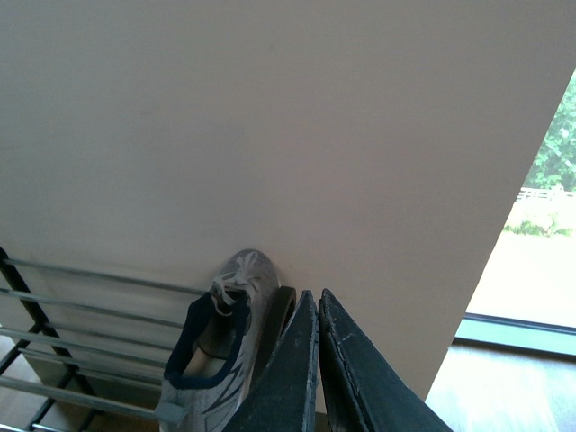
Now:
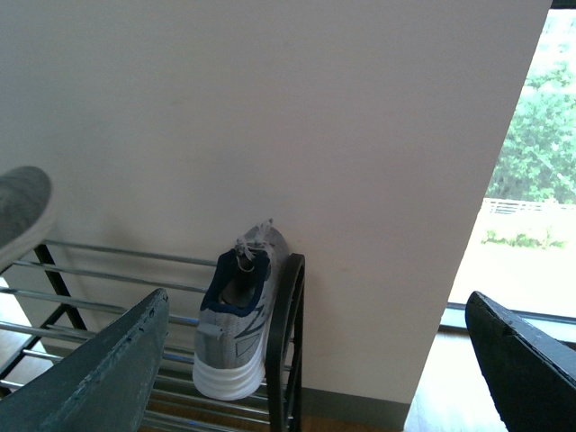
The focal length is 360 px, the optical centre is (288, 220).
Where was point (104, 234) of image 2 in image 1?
[76, 256]
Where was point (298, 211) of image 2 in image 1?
[287, 238]
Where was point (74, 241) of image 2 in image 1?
[44, 262]
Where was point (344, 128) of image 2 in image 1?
[339, 148]
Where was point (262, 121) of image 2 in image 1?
[244, 139]
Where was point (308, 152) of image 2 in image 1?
[298, 174]
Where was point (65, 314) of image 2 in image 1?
[41, 334]
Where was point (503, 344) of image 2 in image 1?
on the gripper
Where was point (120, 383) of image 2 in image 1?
on the gripper
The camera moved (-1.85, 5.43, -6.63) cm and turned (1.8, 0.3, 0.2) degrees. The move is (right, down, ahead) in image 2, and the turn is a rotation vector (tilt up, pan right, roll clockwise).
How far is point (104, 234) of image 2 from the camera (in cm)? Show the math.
In image 1: (76, 256)
Lens distortion: small
Corrected for the turn = (76, 256) rotated by (-1.8, -0.3, -0.2) degrees = (73, 268)
Parallax in y = 268 - 234 = 34 px
Pixels from centre = 268 - 220 = 48 px
Depth = (focal length * move down - pixels from centre * move ahead) / parallax = (360 * 5.43 - 48 * (-6.63)) / 34 = (1954.8 - (-318.24)) / 34 = 2273.04 / 34 = 66.9 cm
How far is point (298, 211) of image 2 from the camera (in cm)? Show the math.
In image 1: (287, 238)
Lens distortion: small
Corrected for the turn = (287, 238) rotated by (-1.8, -0.3, -0.2) degrees = (285, 249)
Parallax in y = 249 - 211 = 38 px
Pixels from centre = 249 - 220 = 29 px
Depth = (focal length * move down - pixels from centre * move ahead) / parallax = (360 * 5.43 - 29 * (-6.63)) / 38 = (1954.8 - (-192.27)) / 38 = 2147.07 / 38 = 56.5 cm
